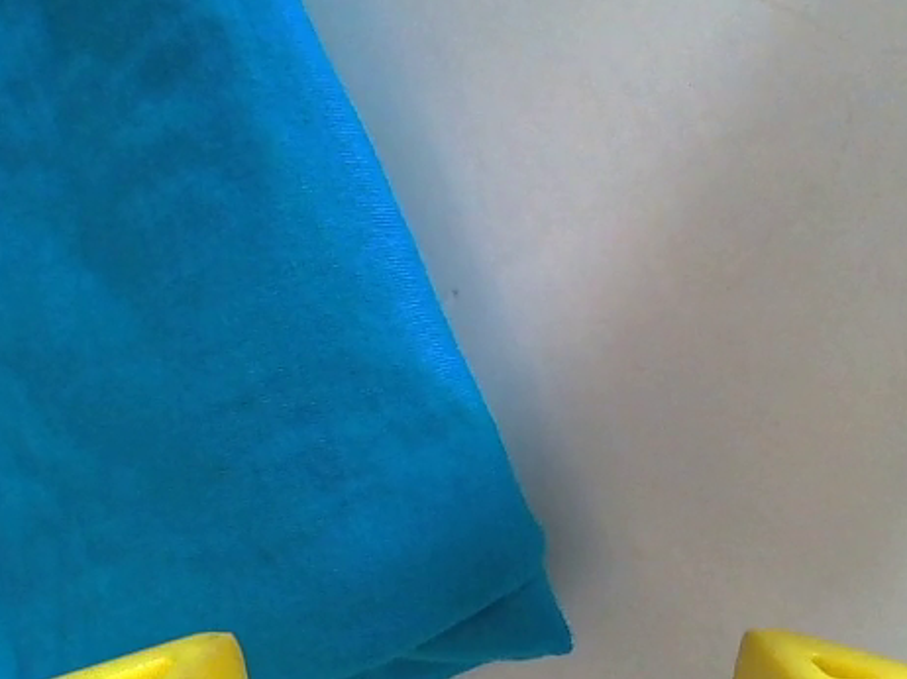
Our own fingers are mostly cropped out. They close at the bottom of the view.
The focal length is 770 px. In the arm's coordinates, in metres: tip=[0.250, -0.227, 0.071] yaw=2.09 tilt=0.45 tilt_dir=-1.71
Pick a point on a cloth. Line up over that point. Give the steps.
Cloth: pixel (163, 397)
Spot straight below the gripper: (589, 529)
Gap right in the image ≈ -0.085 m
Gap up in the image ≈ 0.023 m
Image right, in the arm's axes = (cos(yaw), sin(yaw)) = (cos(2.09), sin(2.09)) = (-0.496, 0.868)
Image up, in the arm's axes = (-sin(yaw), cos(yaw)) = (-0.868, -0.496)
Move = gap right × image right + gap up × image up = -0.085 × (-0.496, 0.868) + 0.023 × (-0.868, -0.496) = (0.022, -0.085) m
Target = tip + move = (0.250, -0.227) + (0.022, -0.085) = (0.272, -0.312) m
Distance to move = √(0.022² + (-0.085)²) = 0.088 m
Lined up to begin with (within 0.02 m)? 0.088 ≥ 0.02, so no
